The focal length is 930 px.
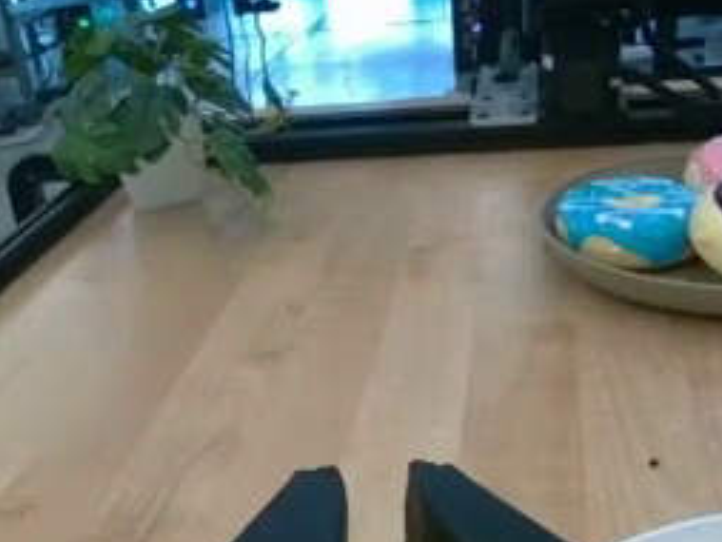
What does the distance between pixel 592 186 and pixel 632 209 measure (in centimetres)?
3.9

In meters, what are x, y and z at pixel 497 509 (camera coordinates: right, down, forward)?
(0.013, 0.023, 0.090)

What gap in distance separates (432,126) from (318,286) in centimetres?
24.7

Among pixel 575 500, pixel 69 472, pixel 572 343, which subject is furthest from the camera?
pixel 572 343

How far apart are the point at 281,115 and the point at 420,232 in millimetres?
202

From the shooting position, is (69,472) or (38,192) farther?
(38,192)

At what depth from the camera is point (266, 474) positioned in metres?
0.368

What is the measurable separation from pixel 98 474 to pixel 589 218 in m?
0.282

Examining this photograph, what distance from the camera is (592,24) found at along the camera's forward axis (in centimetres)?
69.5

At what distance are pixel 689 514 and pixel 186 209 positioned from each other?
1.409ft

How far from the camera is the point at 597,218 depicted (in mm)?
494

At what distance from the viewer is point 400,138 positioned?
0.717 metres

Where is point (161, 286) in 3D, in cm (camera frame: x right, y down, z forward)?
(-11.9, 0.9, 54.1)

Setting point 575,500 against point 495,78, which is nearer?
point 575,500

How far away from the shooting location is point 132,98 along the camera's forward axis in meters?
0.611

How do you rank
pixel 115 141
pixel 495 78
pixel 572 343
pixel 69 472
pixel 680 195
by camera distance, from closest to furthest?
pixel 69 472 → pixel 572 343 → pixel 680 195 → pixel 115 141 → pixel 495 78

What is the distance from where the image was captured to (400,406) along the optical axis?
40.4 cm

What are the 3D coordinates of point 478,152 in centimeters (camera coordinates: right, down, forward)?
(8.5, -8.7, 70.7)

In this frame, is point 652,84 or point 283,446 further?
point 652,84

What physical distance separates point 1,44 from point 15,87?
0.681 feet

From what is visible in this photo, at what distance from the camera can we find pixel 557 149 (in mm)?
696

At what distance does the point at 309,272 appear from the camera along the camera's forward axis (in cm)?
54.1

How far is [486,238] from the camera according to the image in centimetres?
56.0
